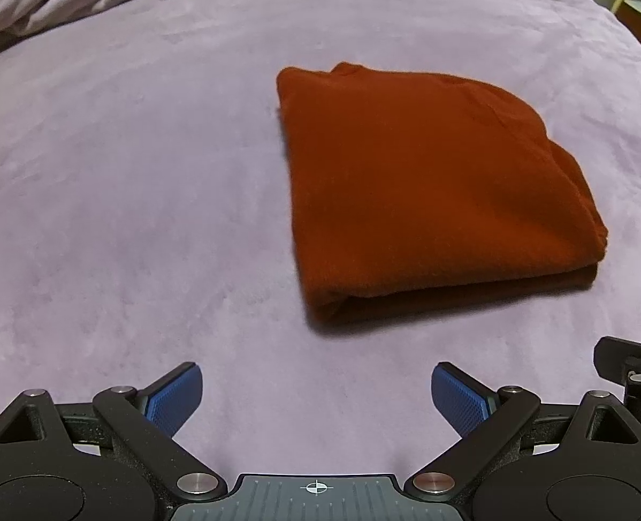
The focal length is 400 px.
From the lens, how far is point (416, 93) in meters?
0.316

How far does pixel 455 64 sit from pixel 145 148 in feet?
1.183

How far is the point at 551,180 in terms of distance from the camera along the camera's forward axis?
0.811 ft

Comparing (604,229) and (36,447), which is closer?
(36,447)

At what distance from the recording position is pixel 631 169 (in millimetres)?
320

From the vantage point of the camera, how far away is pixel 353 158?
0.269 meters

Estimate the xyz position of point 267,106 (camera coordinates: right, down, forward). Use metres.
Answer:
(-0.054, -0.158, 0.387)

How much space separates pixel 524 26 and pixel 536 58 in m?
0.105

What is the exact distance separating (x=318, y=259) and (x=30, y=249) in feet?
0.927

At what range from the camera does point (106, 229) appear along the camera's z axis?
31.3 centimetres

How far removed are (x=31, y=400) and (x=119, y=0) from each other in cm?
90.9

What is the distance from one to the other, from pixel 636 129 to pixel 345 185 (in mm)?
396

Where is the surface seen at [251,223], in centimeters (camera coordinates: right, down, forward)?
(-5.3, -2.9, 30.5)

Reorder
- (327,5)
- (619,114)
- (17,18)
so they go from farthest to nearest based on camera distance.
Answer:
(17,18), (327,5), (619,114)

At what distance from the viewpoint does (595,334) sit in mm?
234

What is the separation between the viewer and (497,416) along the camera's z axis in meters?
0.081

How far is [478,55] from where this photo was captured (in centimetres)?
42.8

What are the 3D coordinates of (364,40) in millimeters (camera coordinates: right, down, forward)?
(56, -279, 451)

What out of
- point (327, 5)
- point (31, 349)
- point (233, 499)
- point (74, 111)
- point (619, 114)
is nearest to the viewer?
point (233, 499)

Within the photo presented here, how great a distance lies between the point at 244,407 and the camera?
0.228 metres

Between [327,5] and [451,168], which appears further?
[327,5]

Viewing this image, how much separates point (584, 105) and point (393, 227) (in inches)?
13.63

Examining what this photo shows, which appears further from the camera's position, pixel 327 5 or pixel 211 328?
pixel 327 5
